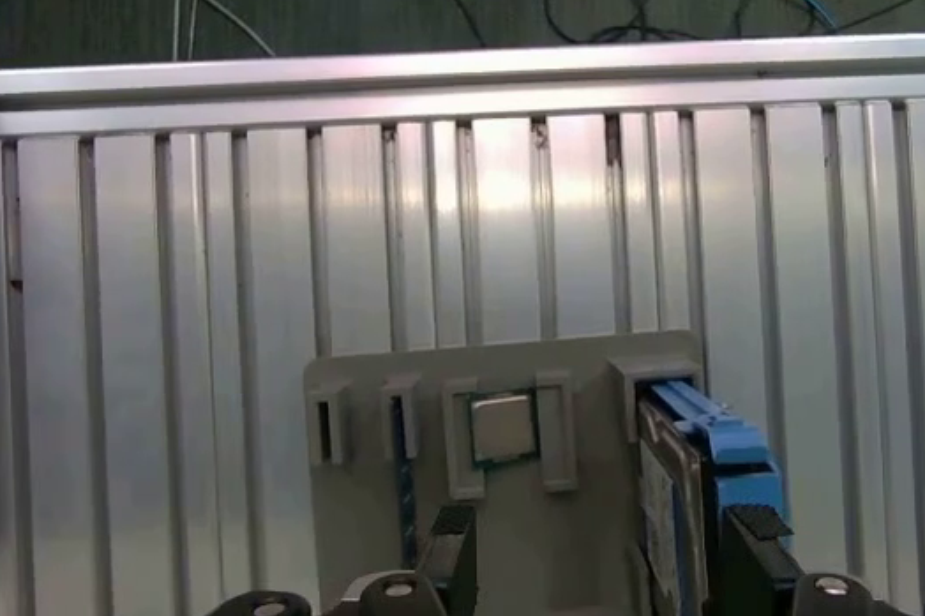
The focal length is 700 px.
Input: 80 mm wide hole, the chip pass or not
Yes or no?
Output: Yes
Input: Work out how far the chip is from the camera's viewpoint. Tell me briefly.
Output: Seen from the camera, the chip lies at a depth of 355 mm.
